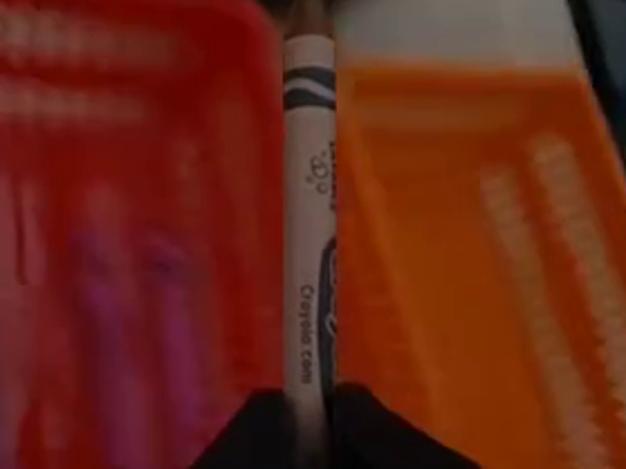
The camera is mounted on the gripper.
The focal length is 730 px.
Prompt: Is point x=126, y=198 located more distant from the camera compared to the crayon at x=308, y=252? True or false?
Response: True

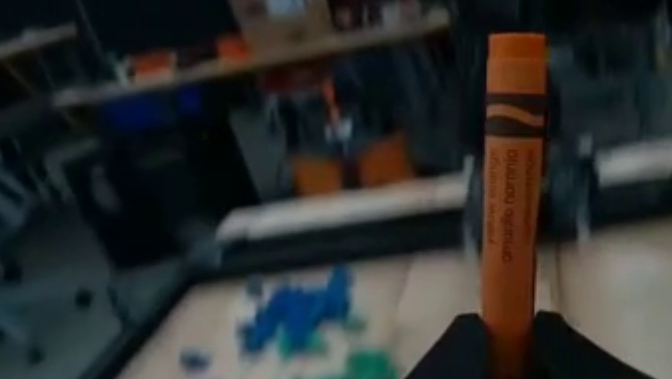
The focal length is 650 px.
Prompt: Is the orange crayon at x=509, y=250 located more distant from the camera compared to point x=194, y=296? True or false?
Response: False

